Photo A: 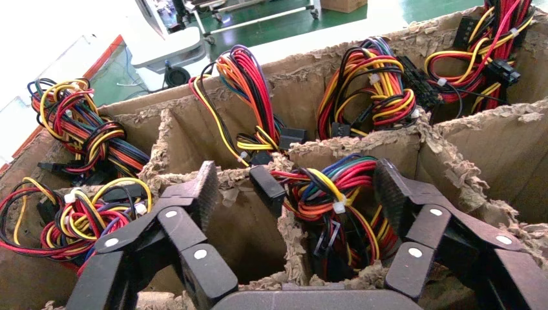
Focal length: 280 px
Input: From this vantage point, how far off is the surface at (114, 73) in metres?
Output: 2.895
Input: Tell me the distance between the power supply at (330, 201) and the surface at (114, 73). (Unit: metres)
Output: 3.349
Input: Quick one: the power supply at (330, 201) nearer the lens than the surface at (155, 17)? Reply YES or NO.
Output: YES.
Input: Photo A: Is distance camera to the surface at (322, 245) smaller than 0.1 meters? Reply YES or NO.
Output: NO.
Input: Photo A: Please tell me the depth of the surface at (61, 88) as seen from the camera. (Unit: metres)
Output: 0.214
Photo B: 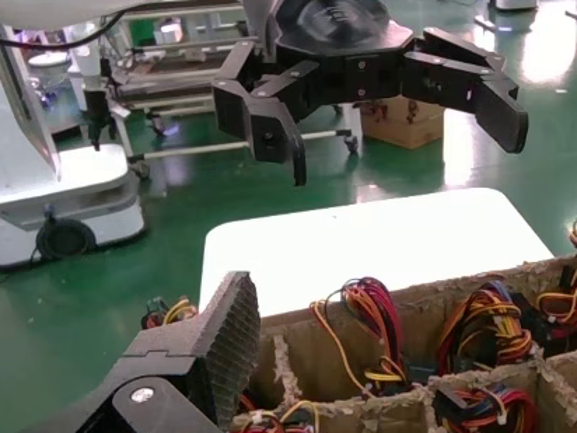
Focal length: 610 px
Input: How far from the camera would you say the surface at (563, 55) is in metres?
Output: 4.013
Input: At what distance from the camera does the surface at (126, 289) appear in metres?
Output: 2.314
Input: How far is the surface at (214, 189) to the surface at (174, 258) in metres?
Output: 0.556
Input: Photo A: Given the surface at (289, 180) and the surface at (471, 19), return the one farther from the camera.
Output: surface at (471, 19)
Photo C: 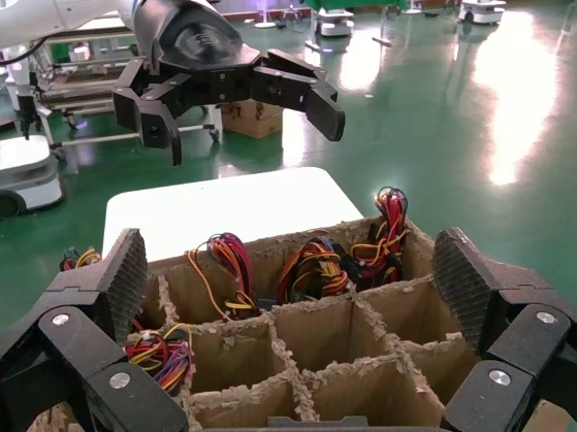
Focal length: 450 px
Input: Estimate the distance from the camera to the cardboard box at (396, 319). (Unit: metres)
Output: 0.485
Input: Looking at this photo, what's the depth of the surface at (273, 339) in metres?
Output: 0.413
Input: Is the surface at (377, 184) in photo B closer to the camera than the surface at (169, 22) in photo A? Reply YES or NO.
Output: YES.
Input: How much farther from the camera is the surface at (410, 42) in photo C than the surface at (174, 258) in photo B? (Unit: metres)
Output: 2.698
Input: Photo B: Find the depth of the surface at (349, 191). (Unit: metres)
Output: 2.716
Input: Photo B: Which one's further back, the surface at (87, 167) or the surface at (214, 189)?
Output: surface at (214, 189)
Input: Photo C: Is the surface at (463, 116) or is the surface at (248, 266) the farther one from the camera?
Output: surface at (463, 116)
